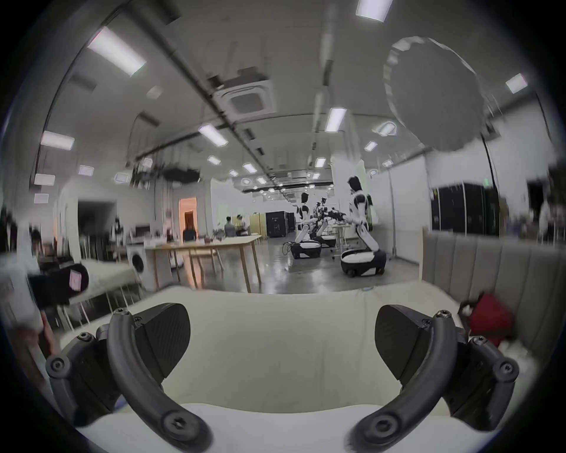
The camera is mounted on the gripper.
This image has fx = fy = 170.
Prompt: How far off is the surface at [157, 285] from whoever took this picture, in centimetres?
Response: 210 cm

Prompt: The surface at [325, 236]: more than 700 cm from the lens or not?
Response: No

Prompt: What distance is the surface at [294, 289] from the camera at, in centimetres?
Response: 233 cm

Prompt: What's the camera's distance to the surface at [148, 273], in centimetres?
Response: 205 cm

